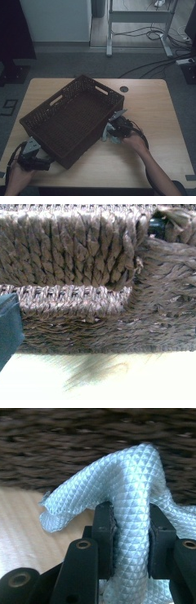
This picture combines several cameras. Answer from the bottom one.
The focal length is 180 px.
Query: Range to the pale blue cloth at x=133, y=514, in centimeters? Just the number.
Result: 7.5
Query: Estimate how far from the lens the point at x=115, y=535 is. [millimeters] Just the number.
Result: 80
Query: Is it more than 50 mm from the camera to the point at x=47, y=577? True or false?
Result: True.
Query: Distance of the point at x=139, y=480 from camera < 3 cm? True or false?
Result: False.
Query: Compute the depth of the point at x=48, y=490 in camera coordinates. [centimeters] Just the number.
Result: 13.1
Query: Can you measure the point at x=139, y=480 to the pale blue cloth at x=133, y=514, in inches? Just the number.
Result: 0.6
